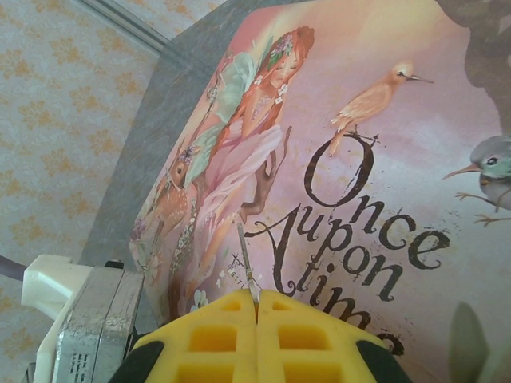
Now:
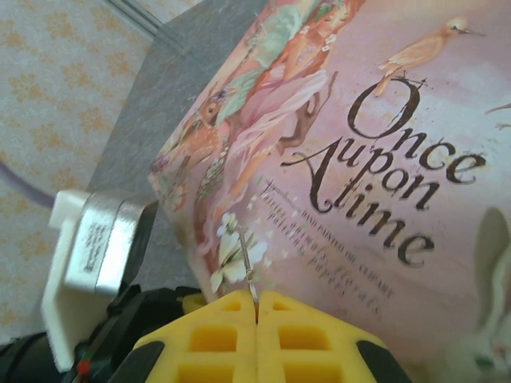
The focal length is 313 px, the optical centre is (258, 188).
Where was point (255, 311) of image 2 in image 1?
on the gripper
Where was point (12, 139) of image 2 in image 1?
[24, 166]
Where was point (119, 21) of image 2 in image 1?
[125, 40]
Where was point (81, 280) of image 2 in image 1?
out of view
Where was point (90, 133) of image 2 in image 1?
[100, 155]
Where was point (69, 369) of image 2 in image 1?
out of view
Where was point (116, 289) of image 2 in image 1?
out of view
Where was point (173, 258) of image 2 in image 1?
hidden
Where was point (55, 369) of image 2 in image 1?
out of view
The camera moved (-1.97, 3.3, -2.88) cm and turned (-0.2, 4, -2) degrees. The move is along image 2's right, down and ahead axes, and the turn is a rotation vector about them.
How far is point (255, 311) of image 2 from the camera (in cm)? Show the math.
Same point in image 1: it moves with the camera, so can't triangulate
Estimated depth ≈ 7.7 cm
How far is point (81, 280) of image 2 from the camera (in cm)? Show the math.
Same point in image 1: out of view, so can't triangulate
Estimated depth ≈ 13.5 cm
